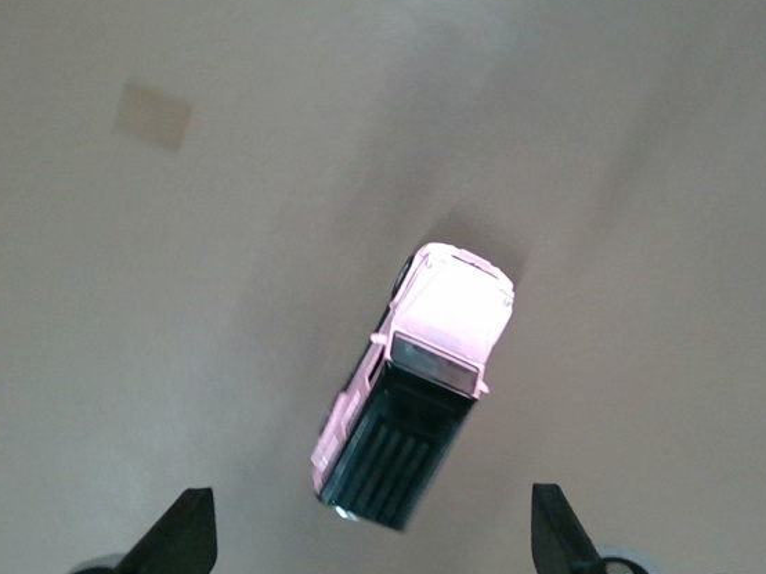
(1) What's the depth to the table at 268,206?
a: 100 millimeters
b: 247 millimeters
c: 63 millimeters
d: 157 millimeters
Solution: b
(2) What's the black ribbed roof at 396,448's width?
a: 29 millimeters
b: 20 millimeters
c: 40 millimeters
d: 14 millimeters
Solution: c
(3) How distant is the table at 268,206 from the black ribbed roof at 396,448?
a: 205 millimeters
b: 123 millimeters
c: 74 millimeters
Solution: b
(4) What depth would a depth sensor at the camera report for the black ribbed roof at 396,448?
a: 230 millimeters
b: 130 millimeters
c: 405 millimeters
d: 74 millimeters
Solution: a
